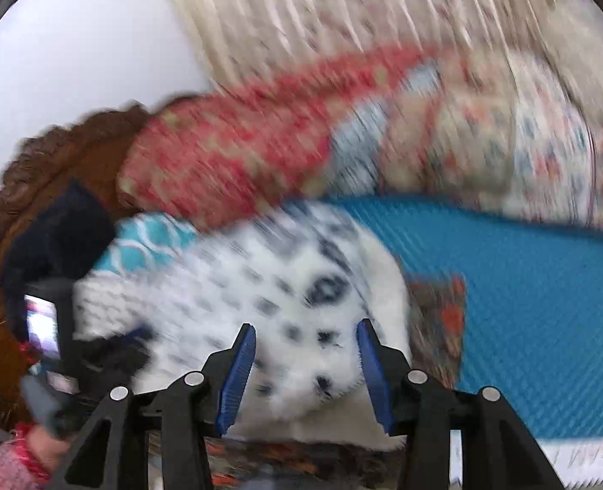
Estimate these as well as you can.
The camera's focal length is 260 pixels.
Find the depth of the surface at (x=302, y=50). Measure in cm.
77.0 cm
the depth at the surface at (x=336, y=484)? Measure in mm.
123 mm
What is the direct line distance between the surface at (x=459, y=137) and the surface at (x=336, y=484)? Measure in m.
0.361 m
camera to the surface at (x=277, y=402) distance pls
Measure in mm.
120 mm
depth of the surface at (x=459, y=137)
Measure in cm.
24.9 cm
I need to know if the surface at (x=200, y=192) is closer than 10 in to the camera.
no
